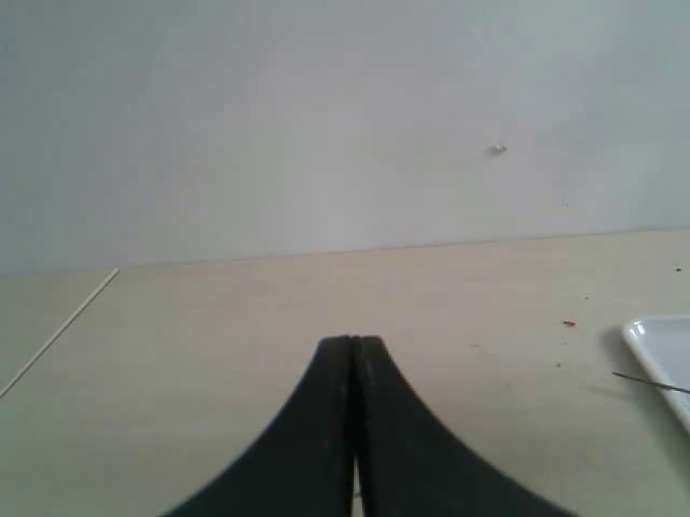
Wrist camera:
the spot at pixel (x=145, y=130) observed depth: 634 millimetres
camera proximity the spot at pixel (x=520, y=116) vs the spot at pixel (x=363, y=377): the spot at pixel (x=363, y=377)
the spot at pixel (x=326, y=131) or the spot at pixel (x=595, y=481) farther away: the spot at pixel (x=326, y=131)
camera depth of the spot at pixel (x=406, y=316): 547 millimetres
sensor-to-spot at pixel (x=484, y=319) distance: 529 millimetres
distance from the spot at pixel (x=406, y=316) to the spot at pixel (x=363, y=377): 460 millimetres
